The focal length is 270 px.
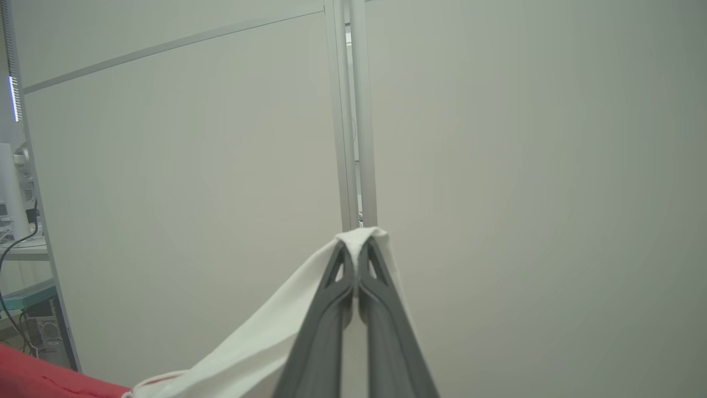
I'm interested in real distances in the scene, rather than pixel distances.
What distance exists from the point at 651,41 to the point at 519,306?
17.91 inches

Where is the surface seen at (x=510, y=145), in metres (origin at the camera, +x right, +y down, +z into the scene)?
(0.264, -0.130, 0.454)

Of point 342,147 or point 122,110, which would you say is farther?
point 122,110

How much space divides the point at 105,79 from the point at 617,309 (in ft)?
3.758

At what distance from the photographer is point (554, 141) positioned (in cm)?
43.4

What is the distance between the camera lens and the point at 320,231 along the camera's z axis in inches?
23.27

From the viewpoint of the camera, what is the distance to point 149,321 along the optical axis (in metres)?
0.795

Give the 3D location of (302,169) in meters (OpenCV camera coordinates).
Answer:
(-0.109, -0.112, 0.577)

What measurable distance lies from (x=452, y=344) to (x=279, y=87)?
2.052 ft

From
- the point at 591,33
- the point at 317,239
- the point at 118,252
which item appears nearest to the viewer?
the point at 591,33

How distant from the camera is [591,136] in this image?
0.418 m

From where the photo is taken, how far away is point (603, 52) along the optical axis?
15.27 inches

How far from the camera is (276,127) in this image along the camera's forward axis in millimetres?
576

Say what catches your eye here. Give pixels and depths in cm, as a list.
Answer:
- metal post (364, 112): 51.7 cm

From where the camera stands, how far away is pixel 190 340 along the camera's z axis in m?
0.755

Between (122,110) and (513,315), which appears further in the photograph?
(122,110)

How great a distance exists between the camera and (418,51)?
18.39 inches

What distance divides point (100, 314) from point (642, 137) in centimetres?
138.7
